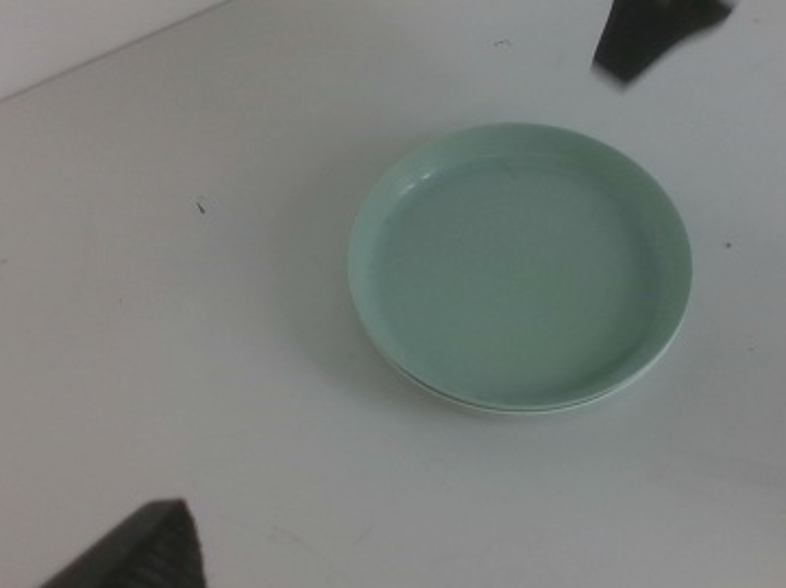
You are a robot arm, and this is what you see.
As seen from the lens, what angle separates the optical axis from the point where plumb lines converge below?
34 degrees.
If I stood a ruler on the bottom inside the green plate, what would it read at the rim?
1.4 cm.
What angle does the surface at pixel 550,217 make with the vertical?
90 degrees.
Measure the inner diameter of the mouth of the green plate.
17.8 cm.
